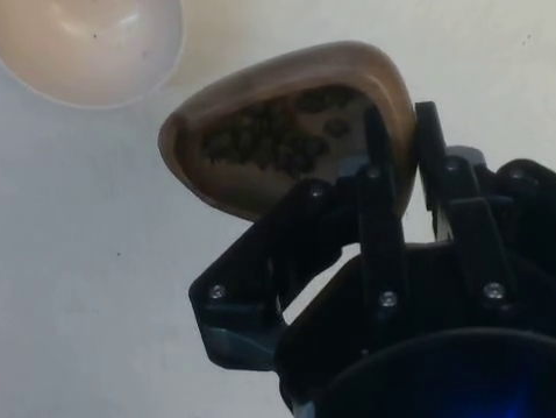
Operator: Given 10 inches, is point (56, 122) nearer the camera than that?
Robot: Nope
Operator: Judging from the image, how far is point (111, 320) from point (266, 415)? Round it. Tell me briefly.
Robot: approx 8 inches
Operator: Which is the more distant of point (155, 104) and point (111, 320)? Tell me briefly.
Robot: point (111, 320)
